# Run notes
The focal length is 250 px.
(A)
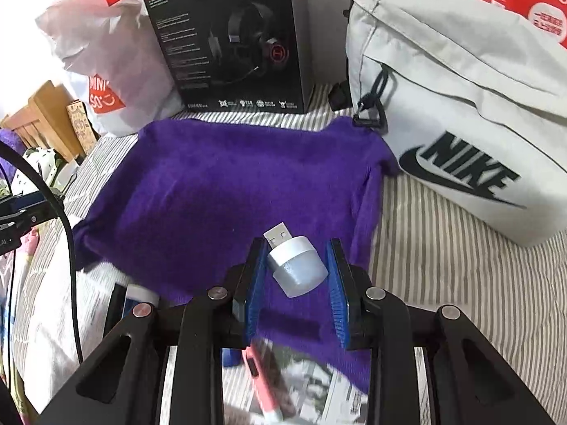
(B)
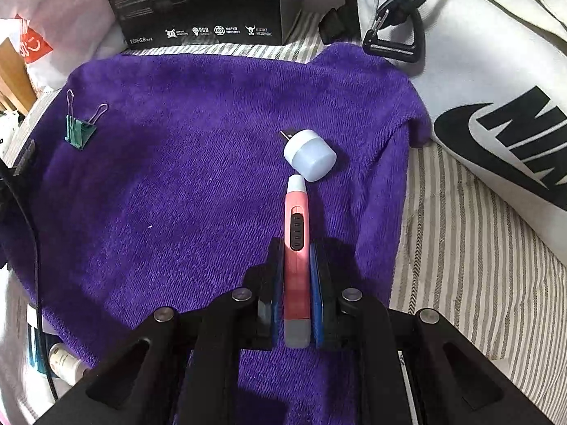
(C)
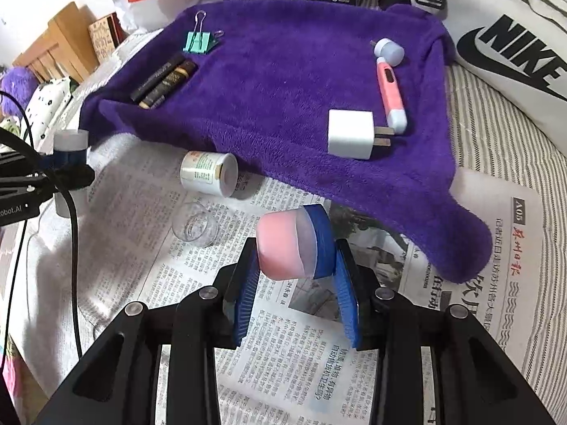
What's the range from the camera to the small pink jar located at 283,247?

About 4.3 in.

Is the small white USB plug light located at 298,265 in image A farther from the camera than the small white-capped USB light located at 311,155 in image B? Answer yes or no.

No.

